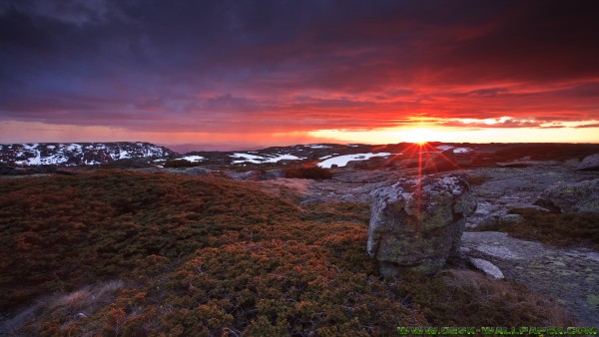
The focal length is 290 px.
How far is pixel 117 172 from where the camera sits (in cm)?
2070

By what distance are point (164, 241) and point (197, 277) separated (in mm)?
4417

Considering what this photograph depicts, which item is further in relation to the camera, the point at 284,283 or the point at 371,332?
the point at 284,283

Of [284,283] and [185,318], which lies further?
[284,283]

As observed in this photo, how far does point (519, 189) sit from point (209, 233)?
23114 millimetres

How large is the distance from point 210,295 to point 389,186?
257 inches

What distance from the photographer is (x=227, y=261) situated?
1002 centimetres

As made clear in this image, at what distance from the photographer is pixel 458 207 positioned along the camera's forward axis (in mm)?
8742

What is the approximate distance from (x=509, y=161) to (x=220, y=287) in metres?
50.8

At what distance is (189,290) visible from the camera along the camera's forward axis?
8.34m

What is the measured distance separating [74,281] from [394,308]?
10510mm

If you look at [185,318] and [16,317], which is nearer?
[185,318]

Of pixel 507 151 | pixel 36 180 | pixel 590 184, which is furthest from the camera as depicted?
pixel 507 151

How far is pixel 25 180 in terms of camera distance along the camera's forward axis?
18141 mm

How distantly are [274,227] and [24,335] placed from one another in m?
9.02

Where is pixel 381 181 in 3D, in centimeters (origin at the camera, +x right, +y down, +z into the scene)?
(927, 152, 3234)

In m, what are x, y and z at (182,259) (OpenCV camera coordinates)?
(-4.53, 3.53, 11.10)

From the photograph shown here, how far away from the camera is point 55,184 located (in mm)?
17672

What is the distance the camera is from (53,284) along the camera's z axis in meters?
9.64

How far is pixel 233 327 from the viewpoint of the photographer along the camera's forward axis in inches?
265

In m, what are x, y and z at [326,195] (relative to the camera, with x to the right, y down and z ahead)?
(2.62, 2.62, 27.41)

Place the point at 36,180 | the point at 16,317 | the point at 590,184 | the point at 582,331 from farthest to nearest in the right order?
the point at 36,180 → the point at 590,184 → the point at 16,317 → the point at 582,331

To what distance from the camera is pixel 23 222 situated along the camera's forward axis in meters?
12.4
